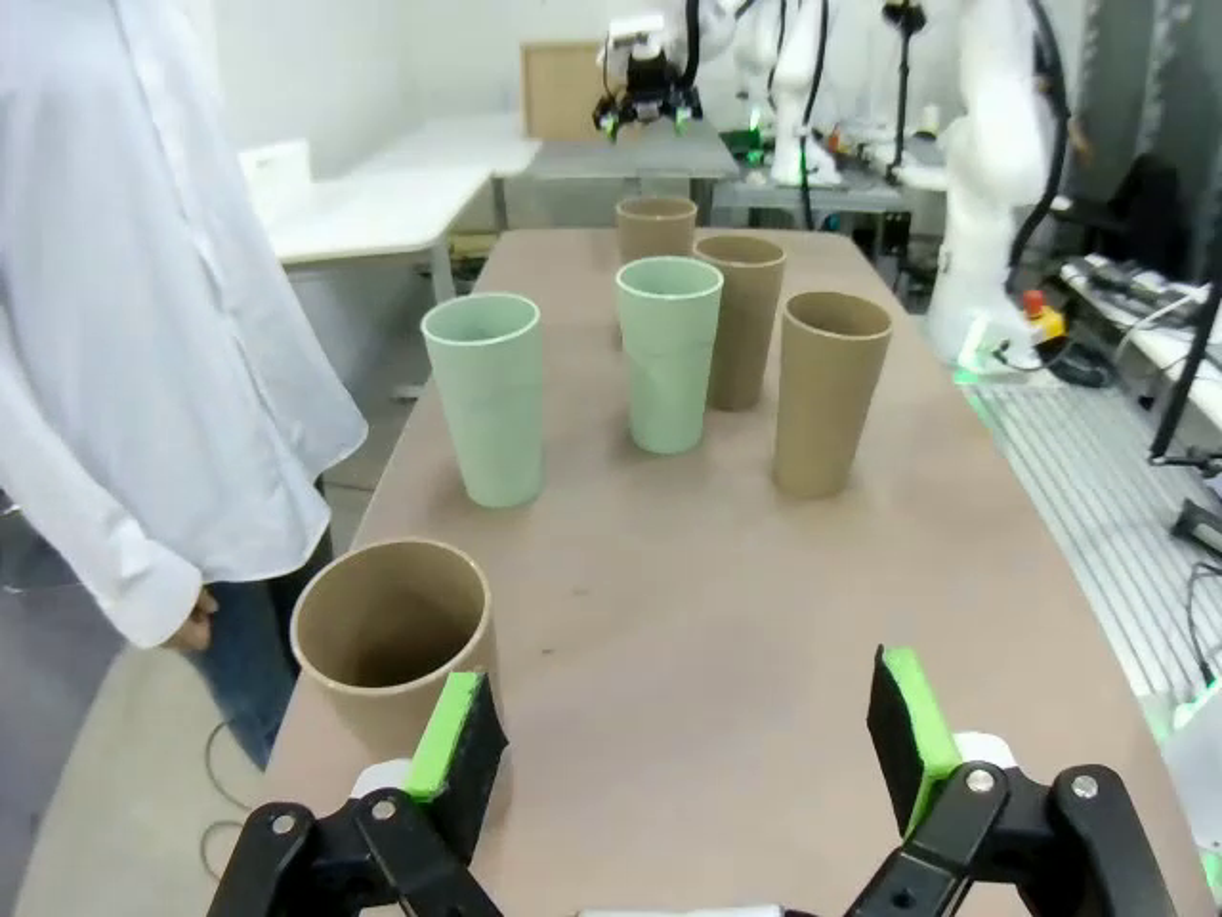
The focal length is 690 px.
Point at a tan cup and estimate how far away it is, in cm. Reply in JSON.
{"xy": [821, 457], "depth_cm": 54.6}
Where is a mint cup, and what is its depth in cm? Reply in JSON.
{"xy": [489, 405], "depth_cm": 50.4}
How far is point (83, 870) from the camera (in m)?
0.989
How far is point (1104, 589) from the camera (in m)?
0.648
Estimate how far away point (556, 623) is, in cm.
47.4
